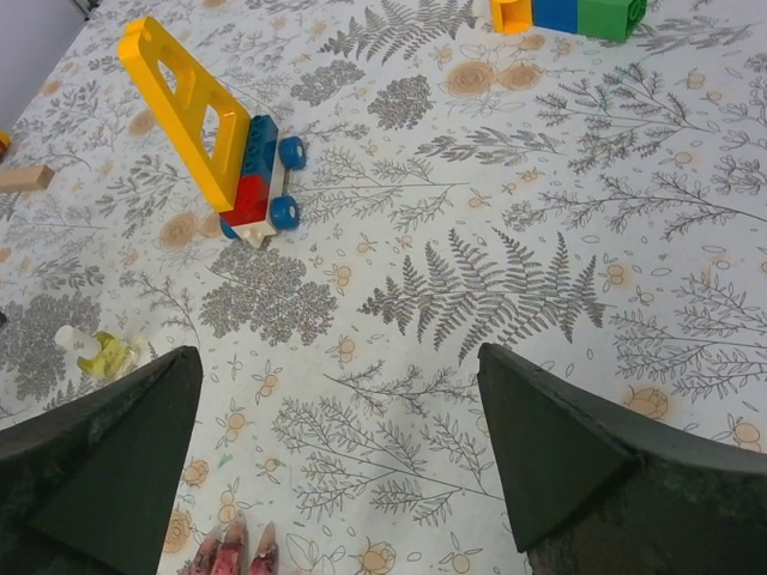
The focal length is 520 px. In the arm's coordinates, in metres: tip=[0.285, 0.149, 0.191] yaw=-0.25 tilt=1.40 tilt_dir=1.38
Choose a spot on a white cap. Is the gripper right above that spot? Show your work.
White cap: pixel (72, 338)
Going straight down, the gripper lands at: (455, 471)
Error right in the image ≈ -0.261 m
Error up in the image ≈ 0.103 m
Image right, in the arm's axes = (cos(yaw), sin(yaw)) = (cos(-0.25), sin(-0.25)) = (0.969, -0.247)
Image up, in the arm's axes = (-sin(yaw), cos(yaw)) = (0.247, 0.969)
Move = error right * image right + error up * image up = -0.261 * (0.969, -0.247) + 0.103 * (0.247, 0.969) = (-0.227, 0.164) m
Target = tip + move = (0.285, 0.149) + (-0.227, 0.164) = (0.058, 0.313) m
Distance to move = sqrt((-0.227)^2 + 0.164^2) = 0.280 m
Lined up (within 0.02 m)? 0.280 >= 0.02, so no
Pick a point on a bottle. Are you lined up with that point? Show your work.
Bottle: pixel (108, 356)
Going straight down, the gripper lands at: (455, 471)
Error right in the image ≈ -0.252 m
Error up in the image ≈ 0.099 m
Image right, in the arm's axes = (cos(yaw), sin(yaw)) = (cos(-0.25), sin(-0.25)) = (0.969, -0.247)
Image up, in the arm's axes = (-sin(yaw), cos(yaw)) = (0.247, 0.969)
Move = error right * image right + error up * image up = -0.252 * (0.969, -0.247) + 0.099 * (0.247, 0.969) = (-0.220, 0.158) m
Target = tip + move = (0.285, 0.149) + (-0.220, 0.158) = (0.065, 0.307) m
Distance to move = sqrt((-0.220)^2 + 0.158^2) = 0.271 m
Lined up (within 0.02 m)? 0.271 >= 0.02, so no
